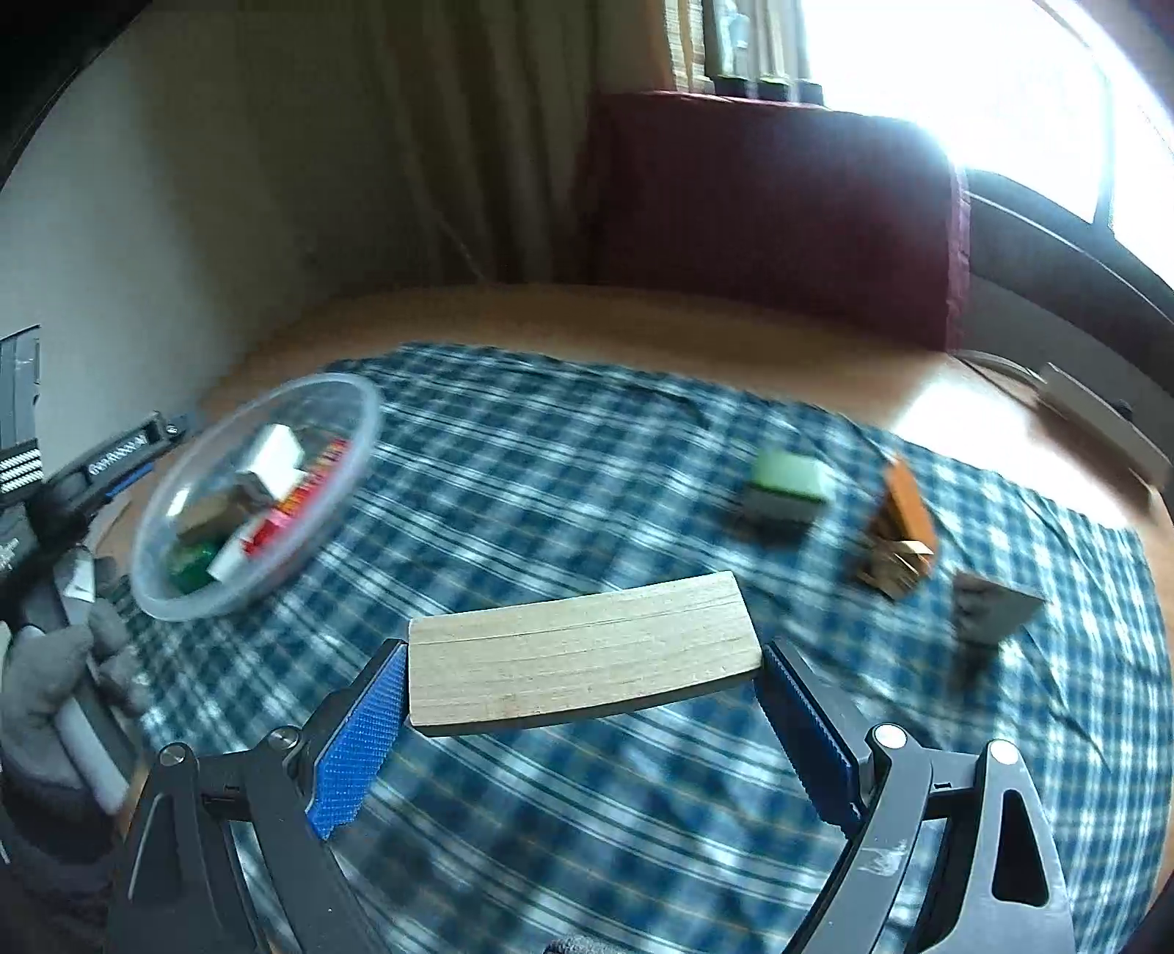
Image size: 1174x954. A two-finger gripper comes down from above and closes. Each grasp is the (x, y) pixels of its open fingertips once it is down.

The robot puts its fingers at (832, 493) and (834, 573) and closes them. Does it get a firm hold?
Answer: No

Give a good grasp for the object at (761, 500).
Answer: [[723, 492], [839, 498]]

